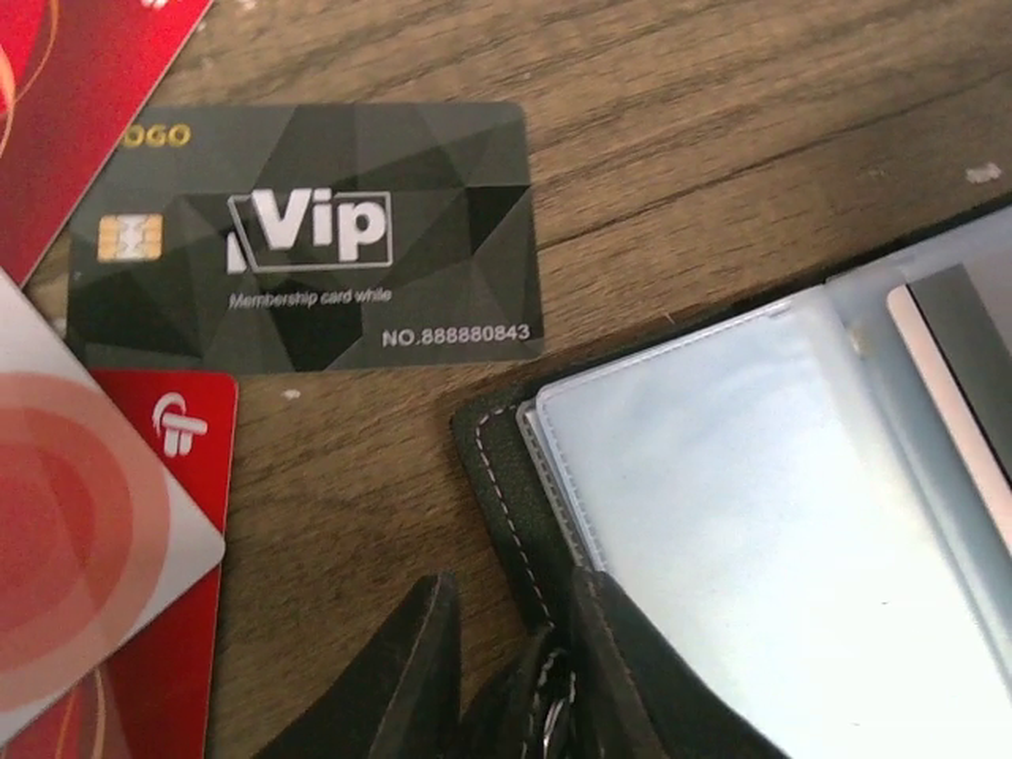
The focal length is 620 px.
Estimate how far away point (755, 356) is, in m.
0.12
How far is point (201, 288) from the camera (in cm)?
11.2
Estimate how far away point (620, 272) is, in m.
0.12
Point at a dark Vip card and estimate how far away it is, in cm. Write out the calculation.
Pixel: (269, 237)
Edges: (71, 242), (533, 234)
Size in pixels = sqrt((533 - 71)**2 + (242 - 234)**2) = 462 px
True size ~ 8.5 cm
Distance = focal length * true size / size in pixels = 620 * 8.5 / 462 = 11.4 cm
